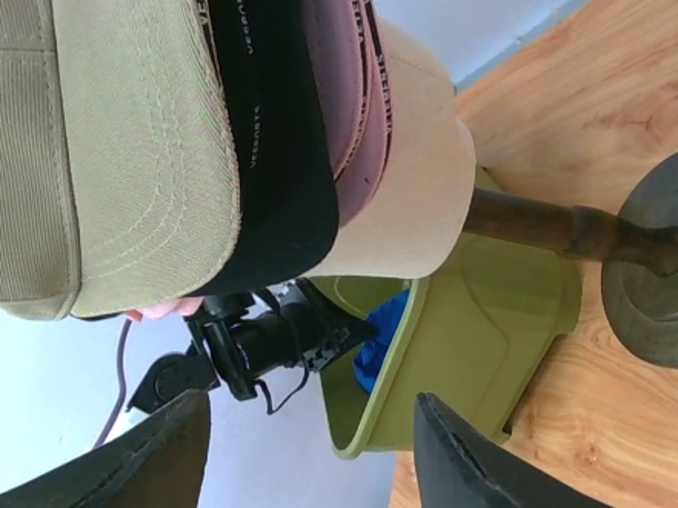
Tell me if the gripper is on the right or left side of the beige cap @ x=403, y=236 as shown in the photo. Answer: left
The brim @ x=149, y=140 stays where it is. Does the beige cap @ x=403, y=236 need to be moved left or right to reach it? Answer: left
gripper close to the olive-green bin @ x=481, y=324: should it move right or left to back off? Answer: left
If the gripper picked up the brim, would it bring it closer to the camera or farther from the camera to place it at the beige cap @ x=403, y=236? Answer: farther
